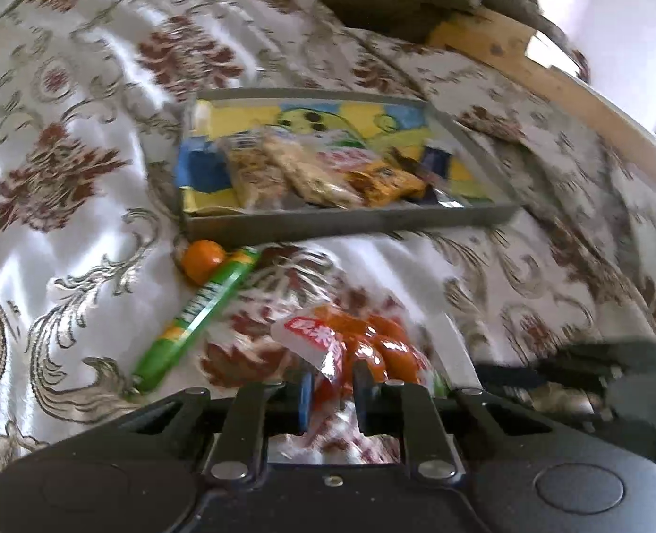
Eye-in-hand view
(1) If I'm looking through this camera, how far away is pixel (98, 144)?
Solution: 30.0 cm, roughly.
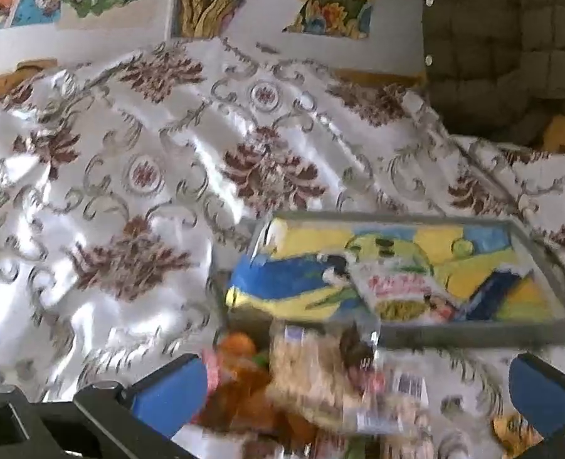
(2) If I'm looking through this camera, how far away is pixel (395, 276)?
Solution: 54.0 cm, roughly.
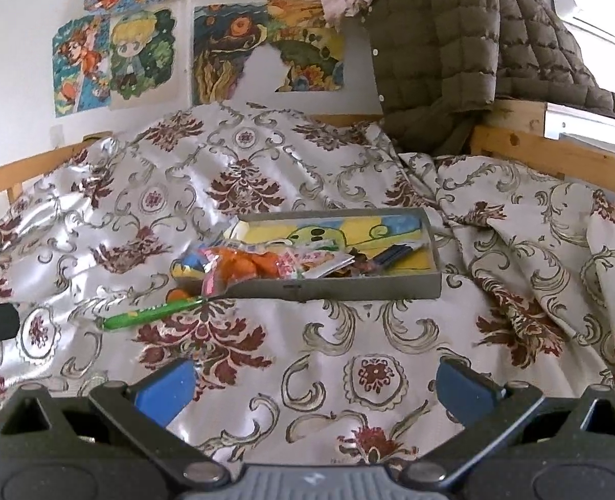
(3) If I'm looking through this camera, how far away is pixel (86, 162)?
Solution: 91.4 cm, roughly.
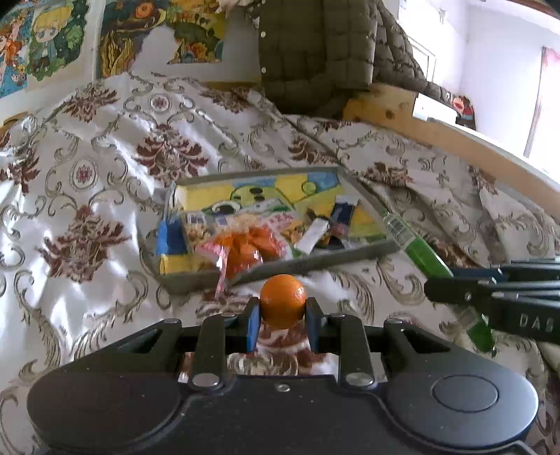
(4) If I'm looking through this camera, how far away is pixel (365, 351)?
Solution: 7.2 cm, roughly.
